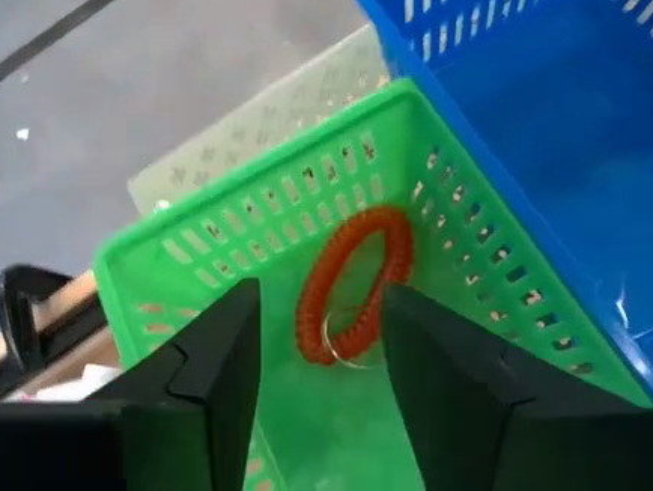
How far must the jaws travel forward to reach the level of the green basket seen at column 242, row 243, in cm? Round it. 6 cm
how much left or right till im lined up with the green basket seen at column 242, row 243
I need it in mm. left by 21 mm
